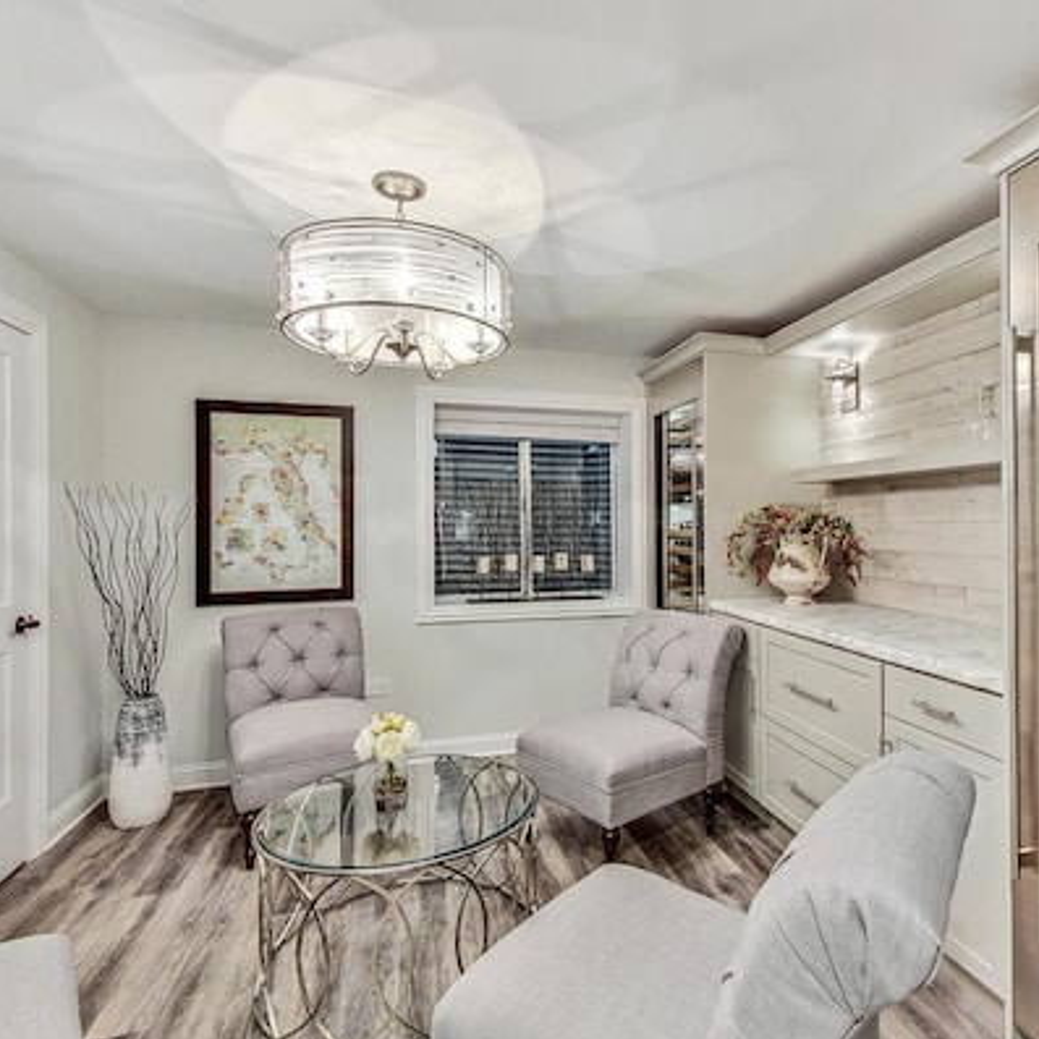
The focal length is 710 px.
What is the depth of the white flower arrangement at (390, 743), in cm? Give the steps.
Edges: (354, 740), (421, 740)
Physical size ≈ 20.8 cm
Size in pixels = 421 - 354 = 67 px
Distance = focal length × physical size / size in pixels = 710 × 20.8 / 67 = 220.4 cm
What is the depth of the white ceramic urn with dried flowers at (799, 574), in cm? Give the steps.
Edges: (796, 534), (796, 605)
Physical size ≈ 33.3 cm
Size in pixels = 605 - 534 = 71 px
Distance = focal length × physical size / size in pixels = 710 × 33.3 / 71 = 333.0 cm
